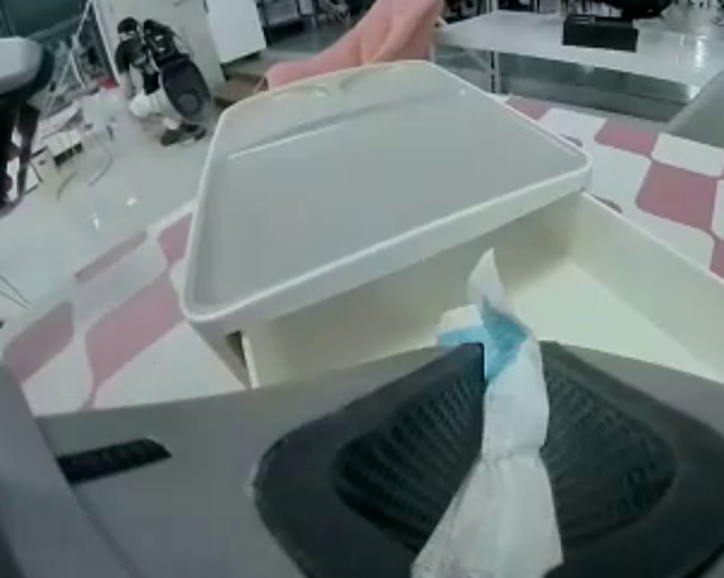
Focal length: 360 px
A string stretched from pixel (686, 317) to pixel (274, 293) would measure 18.2 cm.
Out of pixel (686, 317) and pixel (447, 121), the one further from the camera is pixel (447, 121).
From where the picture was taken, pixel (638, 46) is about 76.7 cm away.
